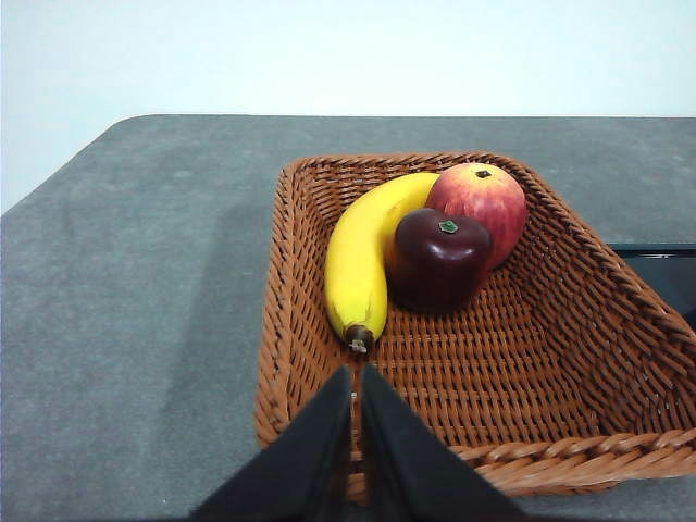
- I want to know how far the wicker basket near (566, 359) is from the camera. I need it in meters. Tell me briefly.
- Close to 0.275 m.
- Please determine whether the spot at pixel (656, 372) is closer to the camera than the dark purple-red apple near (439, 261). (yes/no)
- yes
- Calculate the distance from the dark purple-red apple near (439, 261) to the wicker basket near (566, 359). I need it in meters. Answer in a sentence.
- They're about 0.088 m apart.
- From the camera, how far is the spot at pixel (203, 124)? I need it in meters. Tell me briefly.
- Approximately 0.656 m.
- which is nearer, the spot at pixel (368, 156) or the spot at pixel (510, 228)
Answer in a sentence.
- That would be the spot at pixel (510, 228).
